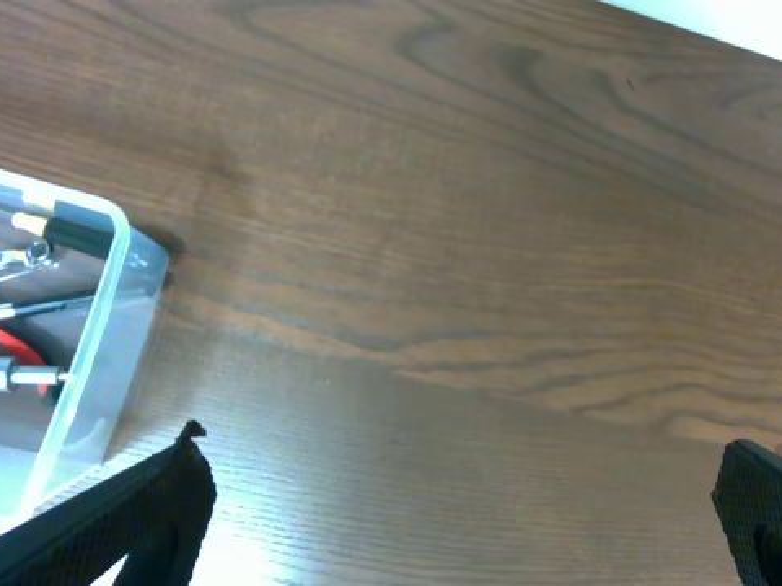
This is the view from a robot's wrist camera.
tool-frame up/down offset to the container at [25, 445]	17.5 centimeters down
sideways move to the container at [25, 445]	30.0 centimeters left
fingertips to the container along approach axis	20.9 centimeters
